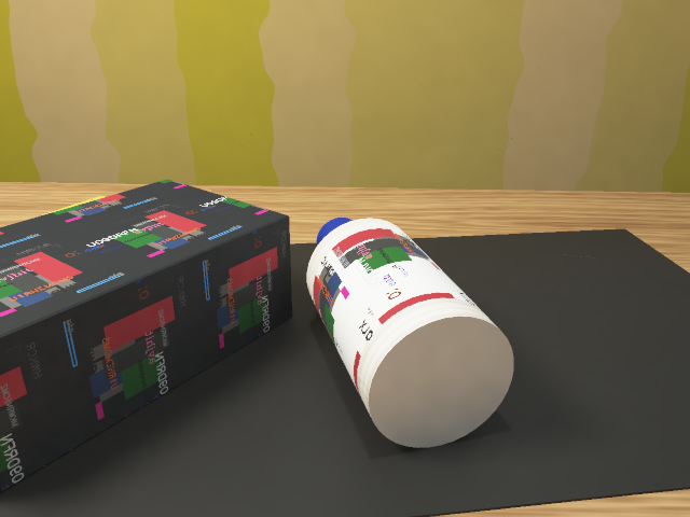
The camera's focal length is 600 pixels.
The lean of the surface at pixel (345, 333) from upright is 14 deg.
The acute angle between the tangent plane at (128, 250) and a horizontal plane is 0 deg.
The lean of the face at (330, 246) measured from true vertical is 47 deg.
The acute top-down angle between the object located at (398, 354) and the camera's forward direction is 17 deg.
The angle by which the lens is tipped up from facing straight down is 65 deg.
